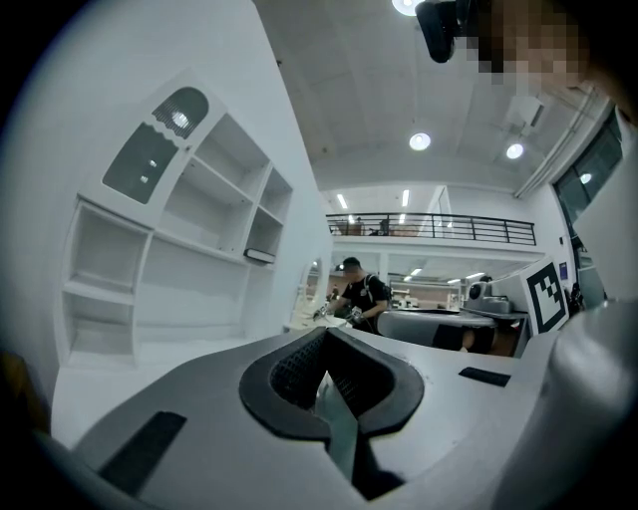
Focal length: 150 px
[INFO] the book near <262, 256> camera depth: 79cm
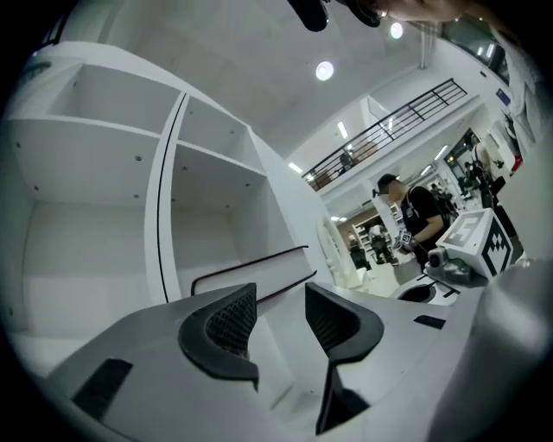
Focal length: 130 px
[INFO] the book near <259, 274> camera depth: 15cm
